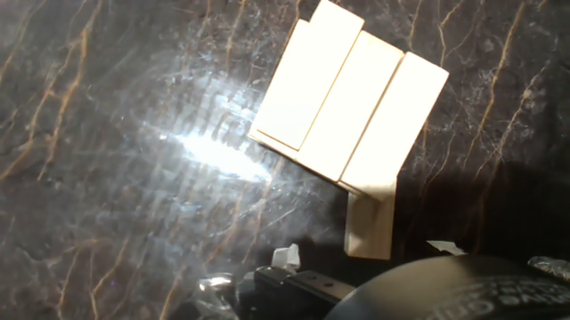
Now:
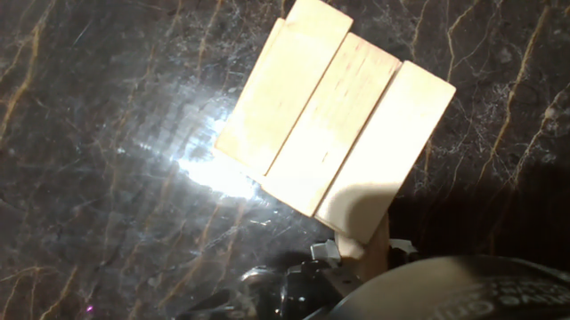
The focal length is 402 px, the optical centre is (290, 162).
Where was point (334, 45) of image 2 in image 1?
[350, 41]
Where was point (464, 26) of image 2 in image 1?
[453, 21]
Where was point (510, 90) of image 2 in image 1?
[494, 75]
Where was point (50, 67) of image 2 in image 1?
[97, 65]
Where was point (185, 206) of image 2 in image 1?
[220, 183]
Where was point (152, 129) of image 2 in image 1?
[189, 117]
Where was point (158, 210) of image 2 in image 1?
[196, 186]
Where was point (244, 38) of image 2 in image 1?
[265, 36]
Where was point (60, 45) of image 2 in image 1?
[105, 47]
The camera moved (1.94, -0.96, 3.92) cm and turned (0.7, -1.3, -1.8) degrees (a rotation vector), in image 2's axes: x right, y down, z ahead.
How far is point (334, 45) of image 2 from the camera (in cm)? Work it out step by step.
In image 1: (350, 41)
Lens distortion: small
Without the rotation = (350, 41) rotated by (-0.7, 1.3, 1.8) degrees = (363, 48)
Disparity in x = 363 - 334 = 29 px
Pixels from centre = 363 - 290 = 73 px
Depth = (focal length × move right - pixels from centre × move ahead) / disparity = (402 × 1.94 - 73 × 3.92) / 29 = (779.88 - 286.16) / 29 = 493.72 / 29 = 17.0 cm
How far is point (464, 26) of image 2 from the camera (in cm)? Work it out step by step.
In image 1: (453, 21)
Lens distortion: small
Without the rotation = (453, 21) rotated by (-0.7, 1.3, 1.8) degrees = (467, 31)
Disparity in y = 31 - 26 = 5 px, too small to triangulate
Depth ≈ 24.3 cm
